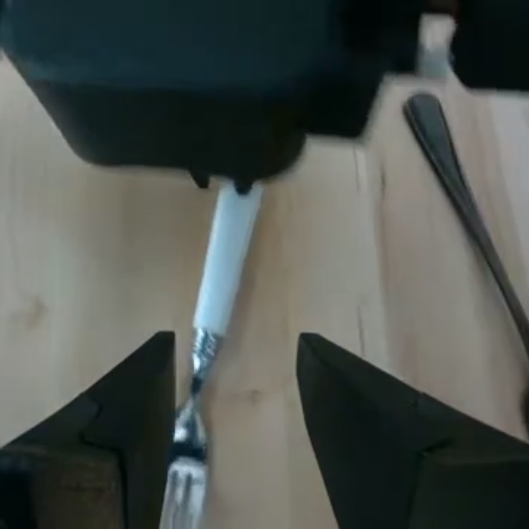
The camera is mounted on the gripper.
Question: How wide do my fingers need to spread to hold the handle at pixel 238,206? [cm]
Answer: 1.5 cm, roughly.

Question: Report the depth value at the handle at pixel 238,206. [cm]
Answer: 19.6 cm.

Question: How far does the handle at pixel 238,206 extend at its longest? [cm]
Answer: I'd say 5.8 cm.

